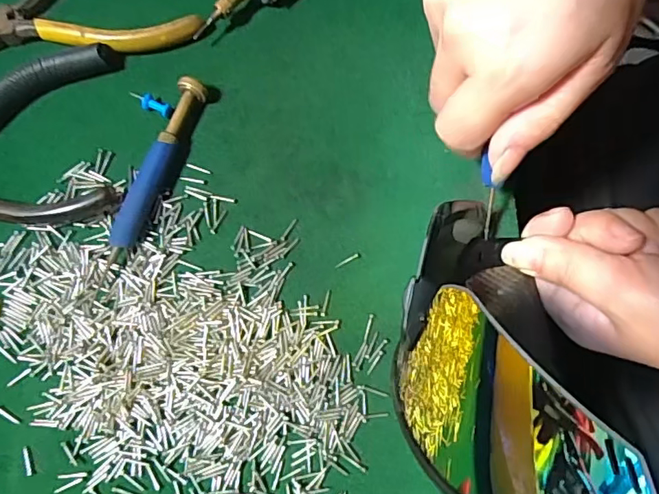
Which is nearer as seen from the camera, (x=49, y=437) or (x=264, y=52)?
(x=49, y=437)

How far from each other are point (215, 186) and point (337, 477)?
0.462 feet

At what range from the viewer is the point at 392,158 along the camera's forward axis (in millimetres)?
256

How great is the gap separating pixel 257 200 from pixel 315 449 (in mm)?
114

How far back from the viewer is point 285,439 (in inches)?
8.60

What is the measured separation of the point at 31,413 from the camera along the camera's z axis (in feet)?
0.721

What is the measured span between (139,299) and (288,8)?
168 mm

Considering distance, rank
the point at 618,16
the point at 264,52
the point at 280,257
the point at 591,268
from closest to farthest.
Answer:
the point at 618,16 < the point at 591,268 < the point at 280,257 < the point at 264,52

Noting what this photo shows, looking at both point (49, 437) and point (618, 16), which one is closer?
point (618, 16)

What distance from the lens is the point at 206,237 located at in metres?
0.242

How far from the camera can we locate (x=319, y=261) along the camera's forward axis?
0.240 metres

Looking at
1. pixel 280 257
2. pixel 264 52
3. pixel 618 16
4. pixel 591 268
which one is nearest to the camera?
pixel 618 16

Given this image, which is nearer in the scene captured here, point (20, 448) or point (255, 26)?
point (20, 448)

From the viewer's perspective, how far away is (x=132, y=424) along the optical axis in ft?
0.713

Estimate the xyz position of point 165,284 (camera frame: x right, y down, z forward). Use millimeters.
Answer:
(-74, 17, 234)

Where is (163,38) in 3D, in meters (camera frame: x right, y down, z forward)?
(-0.082, -0.103, 0.259)

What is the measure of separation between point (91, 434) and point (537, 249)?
8.06 inches

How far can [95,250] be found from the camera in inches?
9.35

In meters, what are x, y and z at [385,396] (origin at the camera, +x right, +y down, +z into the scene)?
(0.024, 0.064, 0.225)

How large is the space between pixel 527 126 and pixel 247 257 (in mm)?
129

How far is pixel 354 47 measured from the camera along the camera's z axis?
10.72 inches

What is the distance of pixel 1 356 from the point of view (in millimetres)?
225

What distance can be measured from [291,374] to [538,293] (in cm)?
11.6
